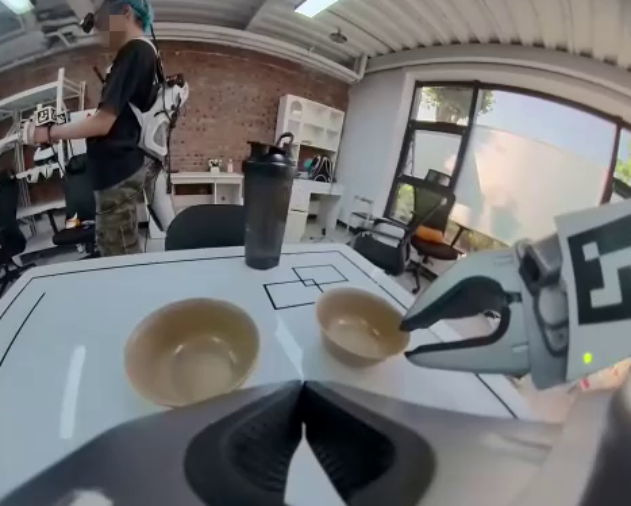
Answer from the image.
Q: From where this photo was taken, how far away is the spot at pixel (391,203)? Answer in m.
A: About 3.096 m
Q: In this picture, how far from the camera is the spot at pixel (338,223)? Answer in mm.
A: About 3569 mm
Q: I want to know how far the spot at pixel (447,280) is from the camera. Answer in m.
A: About 0.157 m
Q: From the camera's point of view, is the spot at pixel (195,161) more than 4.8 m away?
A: No
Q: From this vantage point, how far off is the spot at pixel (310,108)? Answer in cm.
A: About 263.7 cm
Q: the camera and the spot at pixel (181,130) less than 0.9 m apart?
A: No
